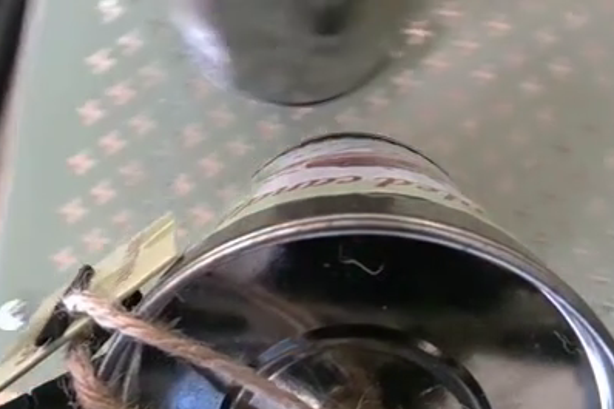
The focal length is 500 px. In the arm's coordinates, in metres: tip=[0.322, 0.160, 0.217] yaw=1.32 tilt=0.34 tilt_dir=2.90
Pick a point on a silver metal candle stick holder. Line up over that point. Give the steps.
Silver metal candle stick holder: at (378, 352)
Spot straight below the gripper: (350, 366)
Error right in the image ≈ 0.001 m
Error up in the image ≈ 0.009 m
Image right, in the arm's axes = (cos(yaw), sin(yaw)) = (cos(1.32), sin(1.32)) = (0.248, 0.969)
Image up, in the arm's axes = (-sin(yaw), cos(yaw)) = (-0.969, 0.248)
Move = error right · image right + error up · image up = 0.001 · (0.248, 0.969) + 0.009 · (-0.969, 0.248) = (-0.008, 0.003) m
Goal = tip + move = (0.322, 0.160) + (-0.008, 0.003) = (0.314, 0.163) m
Length of the move = √((-0.008)² + 0.003²) = 0.009 m
Lined up before the move (within 0.02 m)? 0.009 < 0.02, so yes
